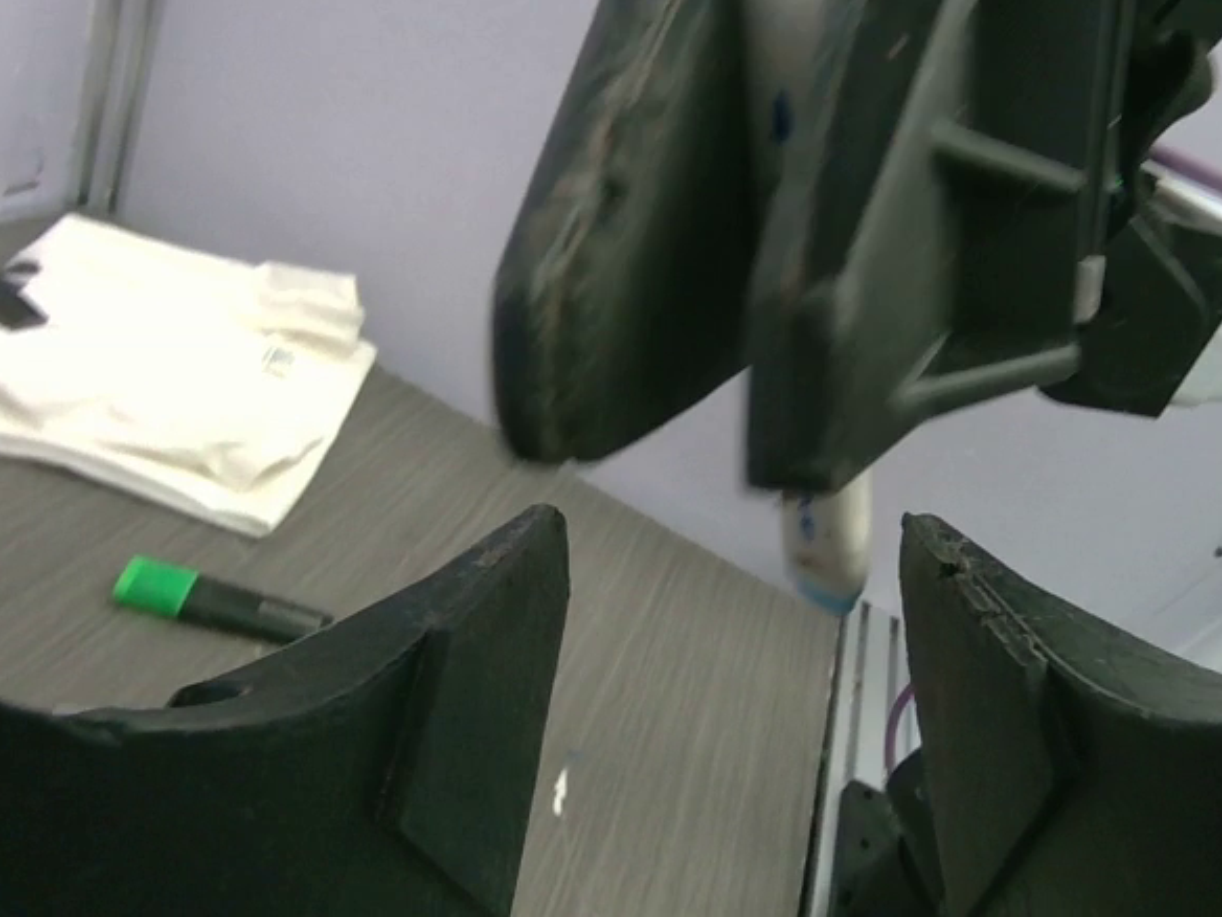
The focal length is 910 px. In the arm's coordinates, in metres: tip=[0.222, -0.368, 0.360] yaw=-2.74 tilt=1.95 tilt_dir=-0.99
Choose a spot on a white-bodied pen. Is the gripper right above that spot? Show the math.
White-bodied pen: pixel (789, 61)
Spot straight below the gripper: below the picture
Gap right in the picture ≈ -0.026 m
Gap up in the picture ≈ -0.038 m, after correcting for the viewing angle (in raw pixels, the point is above the landing spot)
Picture right, in the arm's axes = (cos(yaw), sin(yaw)) = (cos(-2.74), sin(-2.74)) = (-0.920, -0.391)
Picture up, in the arm's axes = (-sin(yaw), cos(yaw)) = (0.391, -0.920)
Move = gap right × picture right + gap up × picture up = -0.026 × (-0.920, -0.391) + (-0.038) × (0.391, -0.920) = (0.009, 0.045) m
Target = tip + move = (0.222, -0.368) + (0.009, 0.045) = (0.231, -0.323) m
Length of the move = √(0.009² + 0.045²) = 0.046 m
Lined up (within 0.02 m)? 0.046 ≥ 0.02, so no
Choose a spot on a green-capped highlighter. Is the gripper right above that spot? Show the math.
Green-capped highlighter: pixel (216, 599)
Spot straight below the gripper: below the picture
Gap right in the picture ≈ -0.159 m
Gap up in the picture ≈ 0.259 m
Picture right, in the arm's axes = (cos(yaw), sin(yaw)) = (cos(-2.74), sin(-2.74)) = (-0.920, -0.391)
Picture up, in the arm's axes = (-sin(yaw), cos(yaw)) = (0.391, -0.920)
Move = gap right × picture right + gap up × picture up = -0.159 × (-0.920, -0.391) + 0.259 × (0.391, -0.920) = (0.248, -0.176) m
Target = tip + move = (0.222, -0.368) + (0.248, -0.176) = (0.470, -0.544) m
Length of the move = √(0.248² + (-0.176)²) = 0.304 m
Lined up (within 0.02 m)? 0.304 ≥ 0.02, so no
